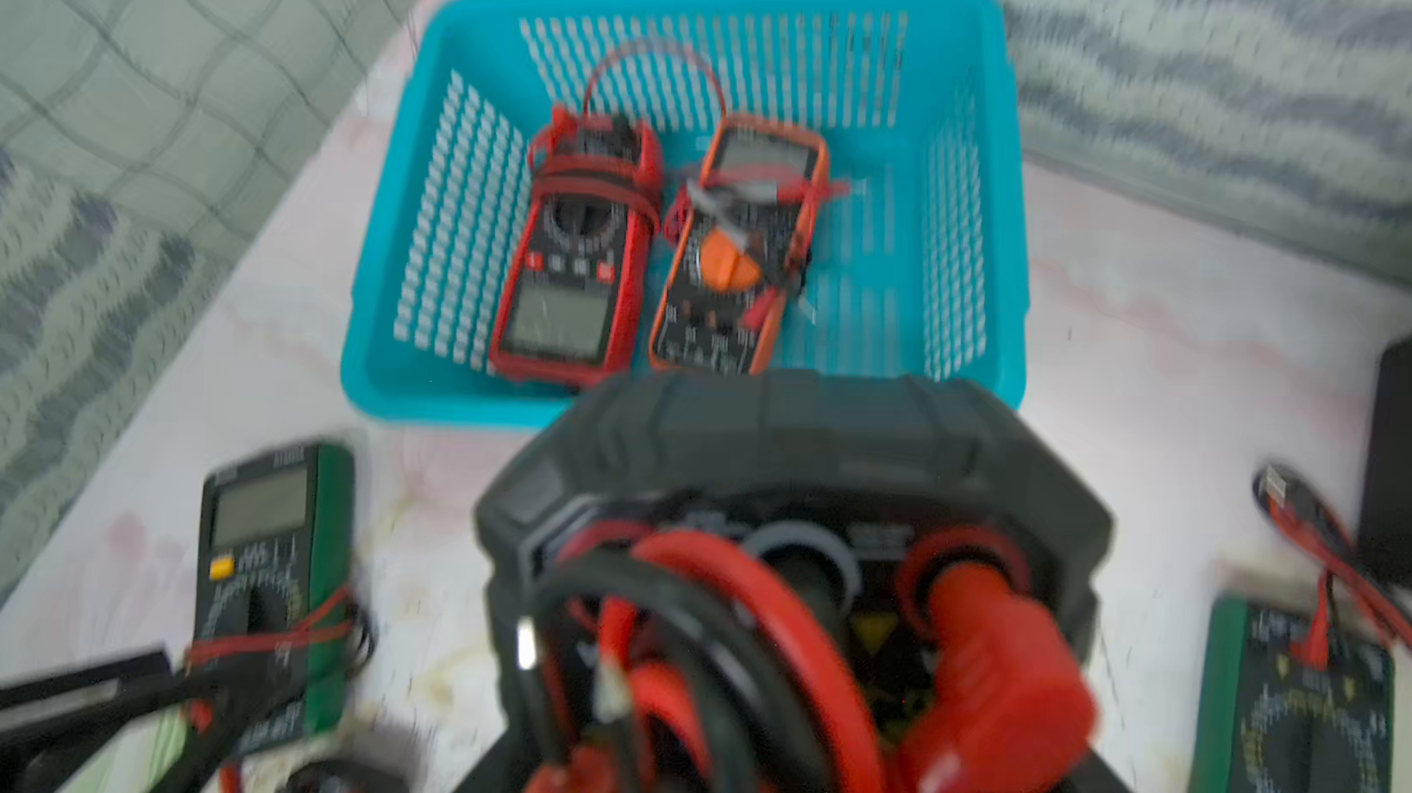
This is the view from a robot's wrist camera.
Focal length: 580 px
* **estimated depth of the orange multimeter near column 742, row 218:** 0.364 m
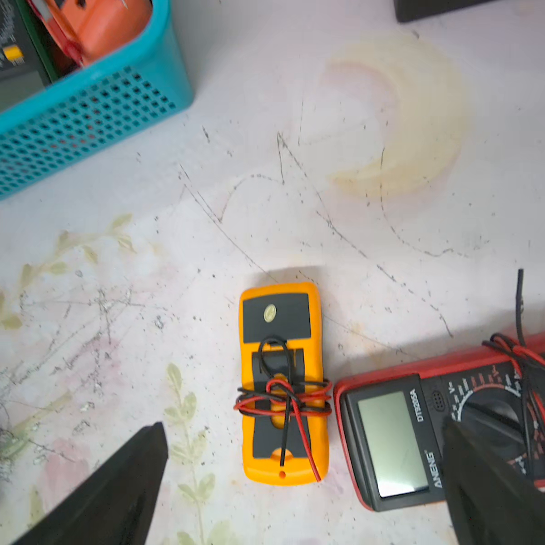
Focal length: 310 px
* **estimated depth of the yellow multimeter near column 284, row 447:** 0.210 m
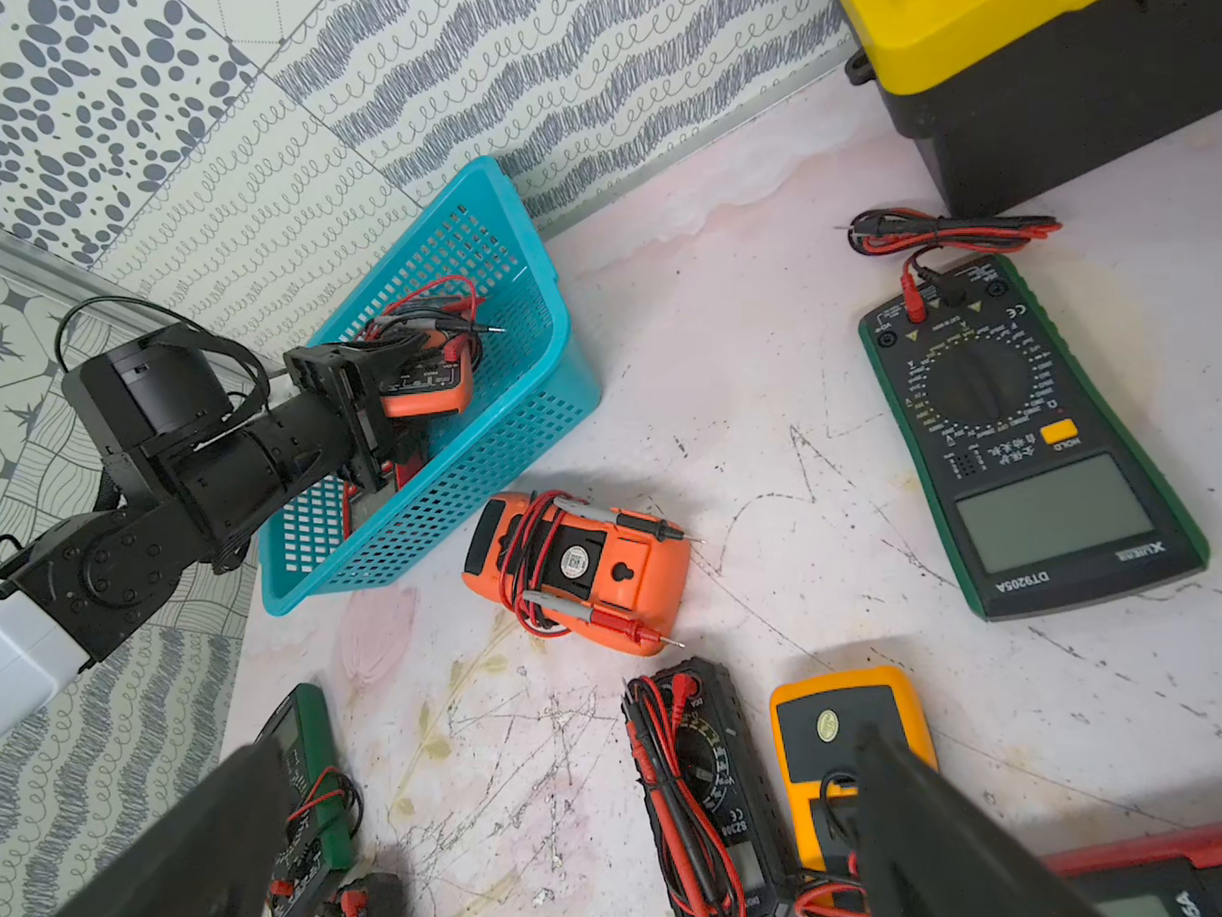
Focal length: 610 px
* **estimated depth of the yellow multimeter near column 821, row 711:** 0.297 m
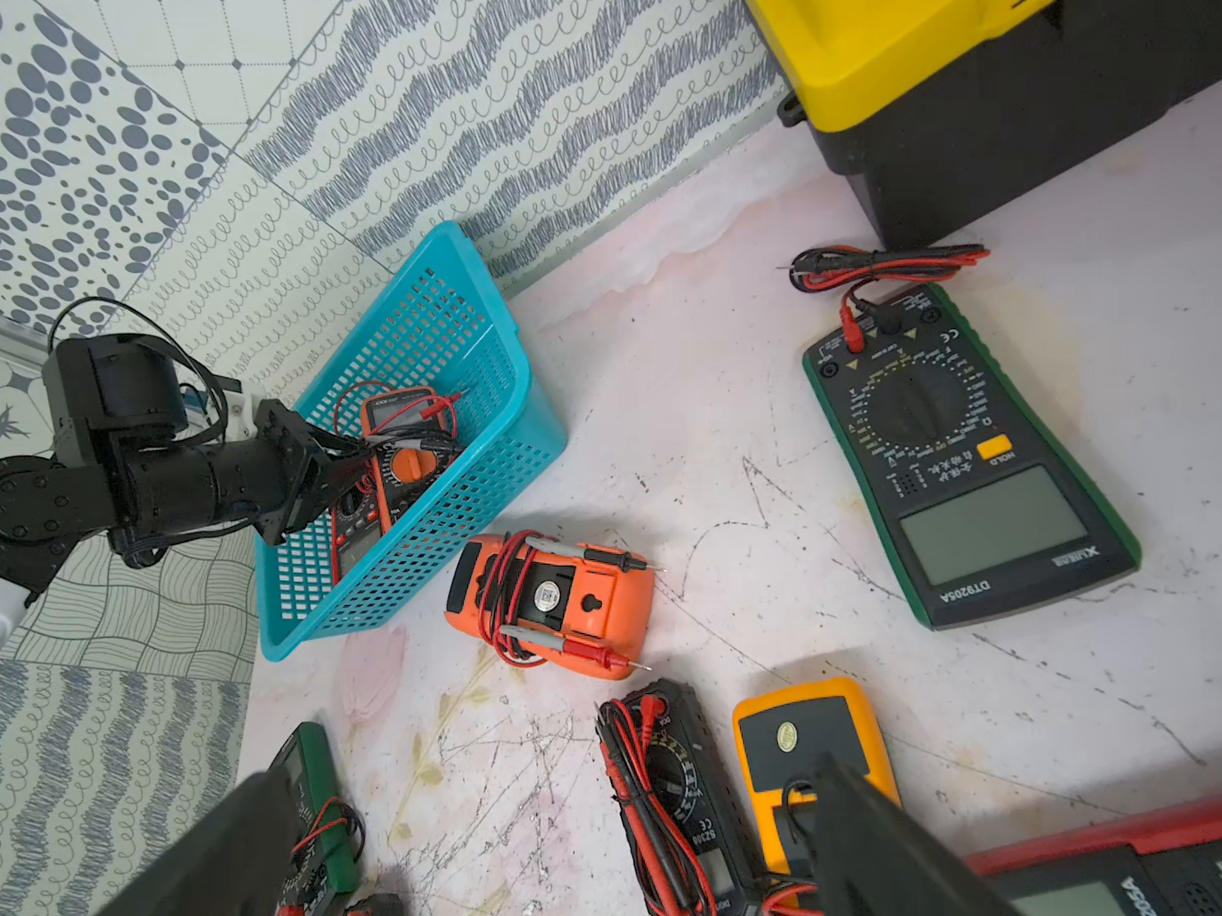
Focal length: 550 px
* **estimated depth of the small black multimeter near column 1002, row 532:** 0.259 m
